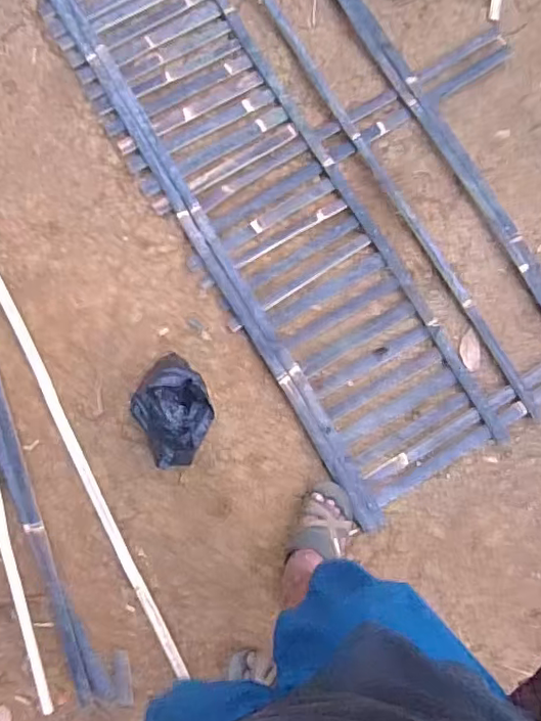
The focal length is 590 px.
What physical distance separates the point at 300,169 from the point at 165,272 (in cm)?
38.4

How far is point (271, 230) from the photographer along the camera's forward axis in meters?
1.33

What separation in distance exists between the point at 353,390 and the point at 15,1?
1190mm

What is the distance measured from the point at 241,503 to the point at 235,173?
732 millimetres

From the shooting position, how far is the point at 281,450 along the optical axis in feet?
4.12

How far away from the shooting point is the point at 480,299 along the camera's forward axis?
1.33m

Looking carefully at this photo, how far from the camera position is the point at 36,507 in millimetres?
1204

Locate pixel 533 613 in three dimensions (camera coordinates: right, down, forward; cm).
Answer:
(53.2, 51.2, 118.5)

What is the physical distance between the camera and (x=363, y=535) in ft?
3.99

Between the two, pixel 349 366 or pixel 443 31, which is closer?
pixel 349 366

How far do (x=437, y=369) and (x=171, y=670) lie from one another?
2.714ft

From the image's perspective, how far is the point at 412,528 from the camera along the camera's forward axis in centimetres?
121.6

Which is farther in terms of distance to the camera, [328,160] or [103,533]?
[328,160]

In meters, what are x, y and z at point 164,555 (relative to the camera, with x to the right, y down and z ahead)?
(-0.220, 0.405, 1.209)

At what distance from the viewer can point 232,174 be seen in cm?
134.2

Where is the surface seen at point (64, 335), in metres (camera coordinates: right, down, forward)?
(-0.442, -0.052, 1.270)

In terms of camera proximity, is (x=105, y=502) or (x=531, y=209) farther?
(x=531, y=209)

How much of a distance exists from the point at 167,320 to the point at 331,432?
43.0cm

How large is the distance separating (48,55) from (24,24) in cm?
9.8

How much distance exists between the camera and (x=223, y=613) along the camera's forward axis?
1181 mm

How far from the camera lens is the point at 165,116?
1.37 m
